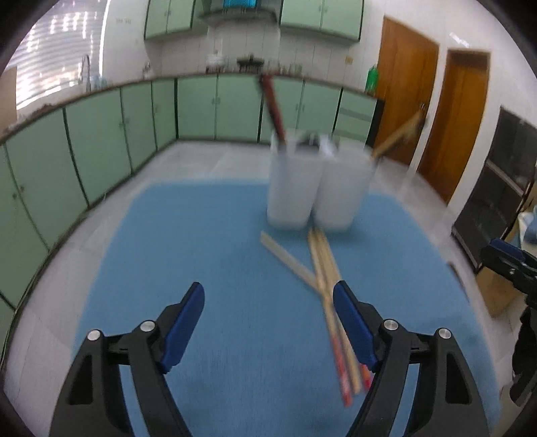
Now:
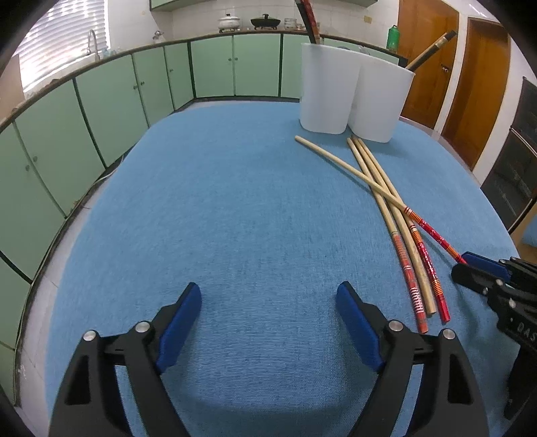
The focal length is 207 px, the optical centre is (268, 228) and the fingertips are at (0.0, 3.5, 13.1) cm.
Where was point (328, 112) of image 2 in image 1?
[292, 209]
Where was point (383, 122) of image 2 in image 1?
[344, 212]
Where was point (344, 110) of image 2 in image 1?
[306, 207]
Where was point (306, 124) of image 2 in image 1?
[271, 219]
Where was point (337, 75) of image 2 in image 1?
[300, 180]
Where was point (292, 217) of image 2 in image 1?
[250, 320]
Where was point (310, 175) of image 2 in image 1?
[270, 278]
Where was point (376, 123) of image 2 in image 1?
[337, 214]
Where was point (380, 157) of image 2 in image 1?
[337, 248]
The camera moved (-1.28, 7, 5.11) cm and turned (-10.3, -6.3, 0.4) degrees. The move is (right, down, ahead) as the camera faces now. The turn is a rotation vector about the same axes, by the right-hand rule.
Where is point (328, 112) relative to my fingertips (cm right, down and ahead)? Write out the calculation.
Match in image 1: (292, 209)
Lens distortion: too large to triangulate
Depth by eye: about 22.4 cm
Right of the camera: about 7.6 cm
Down from the camera: about -14.7 cm
Offset = (right, down, depth) - fingertips = (7.6, -14.7, 22.4) - (0.0, 3.5, 13.1) = (7.6, -18.2, 9.3) cm
Would the fingertips close on that exact spot? no
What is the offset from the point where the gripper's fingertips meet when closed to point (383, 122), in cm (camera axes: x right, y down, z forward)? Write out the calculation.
Match in image 1: (344, 212)
Lens distortion: too large to triangulate
Depth by eye: about 22.4 cm
Right of the camera: about 15.9 cm
Down from the camera: about -14.6 cm
Offset = (right, down, depth) - fingertips = (15.9, -14.6, 22.4) - (0.0, 3.5, 13.1) = (15.9, -18.1, 9.3) cm
Would the fingertips close on that exact spot? no
